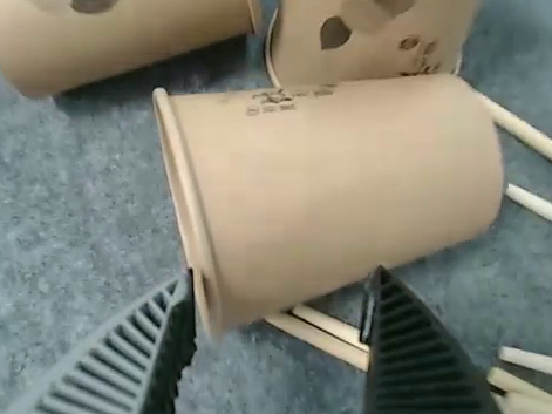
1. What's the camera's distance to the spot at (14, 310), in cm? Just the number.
19.2
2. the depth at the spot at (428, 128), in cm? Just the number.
15.4
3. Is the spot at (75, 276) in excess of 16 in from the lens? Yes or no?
no
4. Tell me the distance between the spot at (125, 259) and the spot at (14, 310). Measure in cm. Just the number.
4.5
